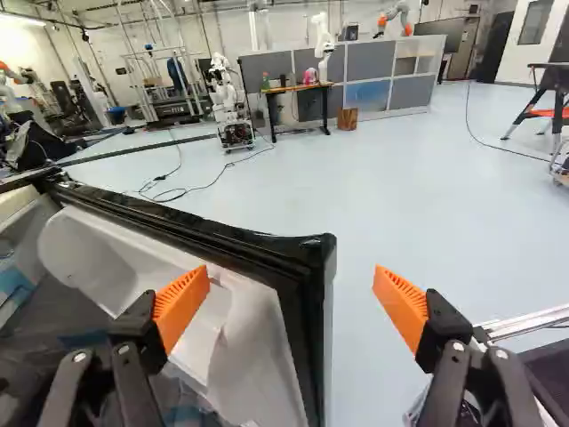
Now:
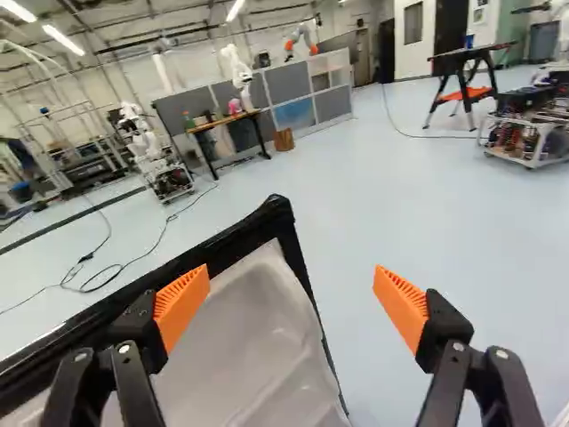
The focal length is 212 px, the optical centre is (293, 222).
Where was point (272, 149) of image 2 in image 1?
[333, 126]
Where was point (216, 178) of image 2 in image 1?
[274, 141]
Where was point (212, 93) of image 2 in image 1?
[293, 59]
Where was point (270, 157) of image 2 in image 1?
[329, 133]
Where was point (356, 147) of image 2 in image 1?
[418, 142]
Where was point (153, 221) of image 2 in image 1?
[214, 163]
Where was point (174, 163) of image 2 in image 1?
[243, 118]
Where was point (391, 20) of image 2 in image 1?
[511, 13]
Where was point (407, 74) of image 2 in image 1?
[514, 78]
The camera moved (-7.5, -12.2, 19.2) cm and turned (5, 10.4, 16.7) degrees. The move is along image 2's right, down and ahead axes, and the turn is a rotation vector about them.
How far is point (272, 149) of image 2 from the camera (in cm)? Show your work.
Same point in image 1: (333, 126)
Lens distortion: small
Corrected for the turn = (333, 126) rotated by (-5, -10.4, -16.7) degrees = (269, 146)
Shift in x = 269 - 272 = -3 px, too small to triangulate
Depth by eye ~ 374.7 cm
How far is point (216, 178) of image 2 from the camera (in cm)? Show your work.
Same point in image 1: (274, 141)
Lens distortion: small
Corrected for the turn = (274, 141) rotated by (-5, -10.4, -16.7) degrees = (215, 173)
Shift in y = 173 - 178 = -5 px, too small to triangulate
Depth by eye ~ 316.6 cm
